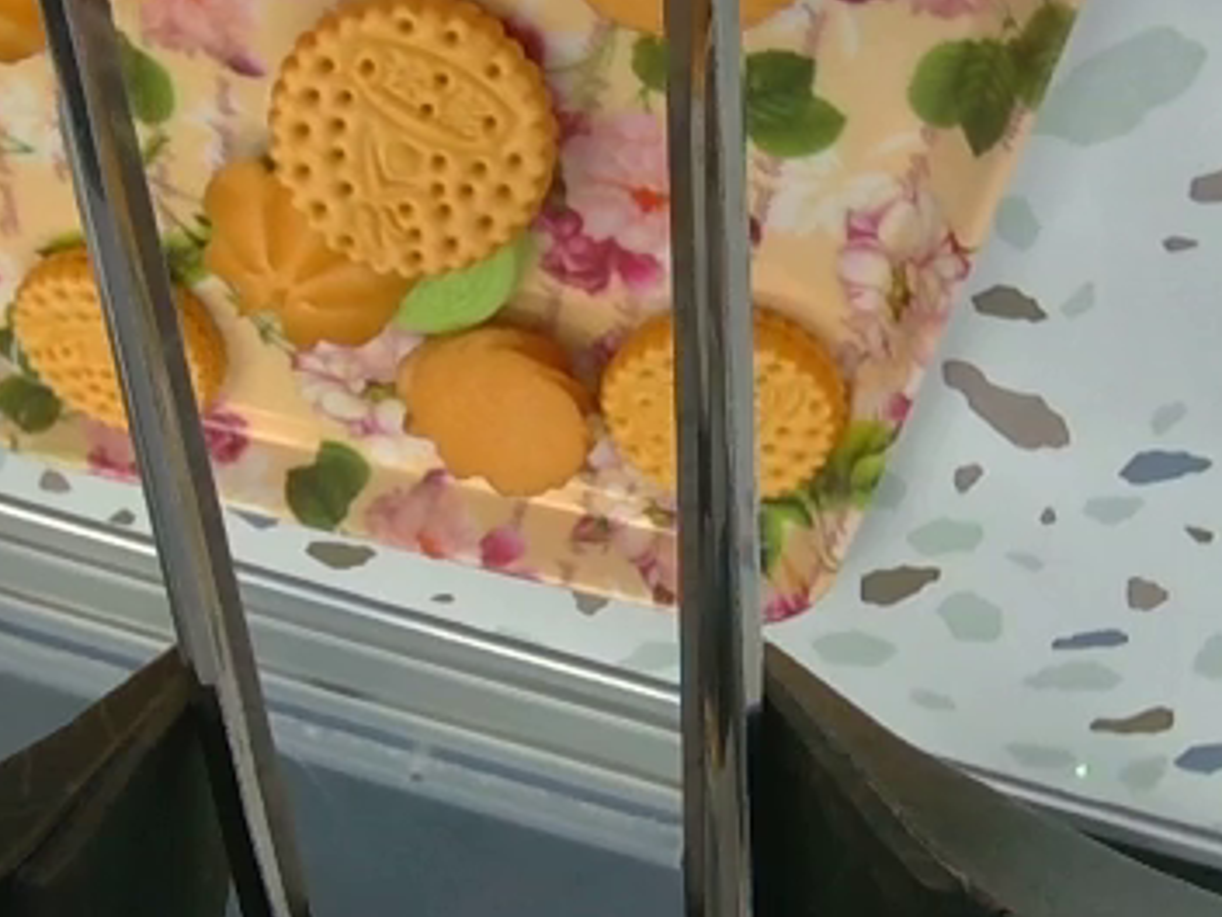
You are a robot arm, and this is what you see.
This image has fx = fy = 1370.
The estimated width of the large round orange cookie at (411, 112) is 4.6 cm.
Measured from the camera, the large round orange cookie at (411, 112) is 22.5 cm away.
